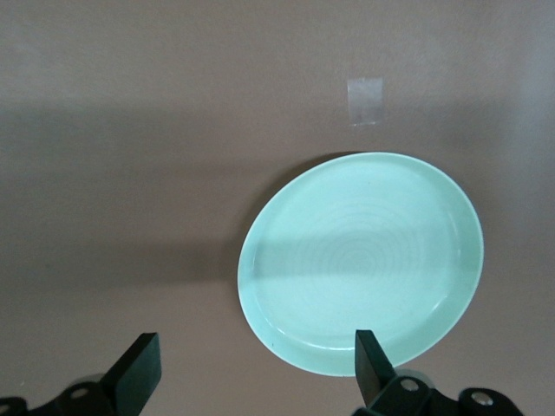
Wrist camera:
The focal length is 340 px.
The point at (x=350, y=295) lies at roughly 27.4 cm from the camera.
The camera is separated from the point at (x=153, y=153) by 22.6 cm.
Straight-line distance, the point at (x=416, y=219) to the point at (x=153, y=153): 19.8 cm.
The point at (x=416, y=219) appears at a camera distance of 25.7 cm.
